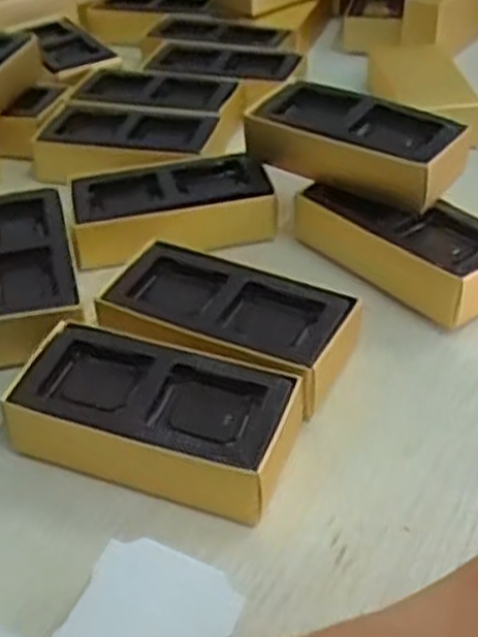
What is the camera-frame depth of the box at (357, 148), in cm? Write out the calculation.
Edges: (250, 108), (460, 174)
Actual span across the line of sight: about 12.4 cm
Apparent span = sqrt((460 - 250)^2 + (174 - 108)^2) = 220 px
Focal length: about 820 px
Depth = focal length * actual span / apparent span = 820 * 12.4 / 220 = 46.2 cm
